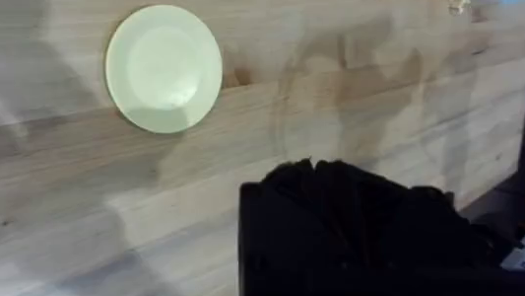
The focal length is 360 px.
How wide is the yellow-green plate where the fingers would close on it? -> 11.3cm
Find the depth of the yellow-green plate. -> 32.9cm
